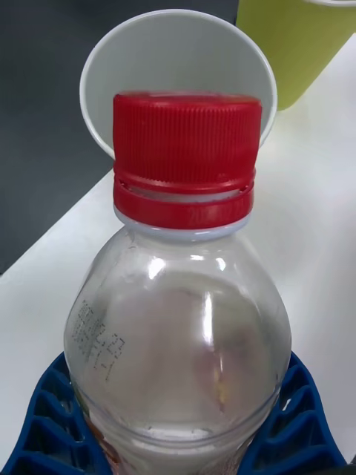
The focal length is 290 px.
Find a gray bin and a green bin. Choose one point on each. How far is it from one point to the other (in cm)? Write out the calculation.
Gray bin: at (178, 66), depth: about 38.8 cm
Green bin: at (292, 45), depth: about 40.8 cm
Offset in the image plane: about 16.7 cm
Depth offset = 40.8 - 38.8 = 2.0 cm
Distance = sqrt(offset in the image plane^2 + depth offset^2) = sqrt(16.7^2 + 2.0^2) = 16.8 cm
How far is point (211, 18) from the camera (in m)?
0.328
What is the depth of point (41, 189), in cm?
51.9
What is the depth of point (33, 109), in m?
0.561
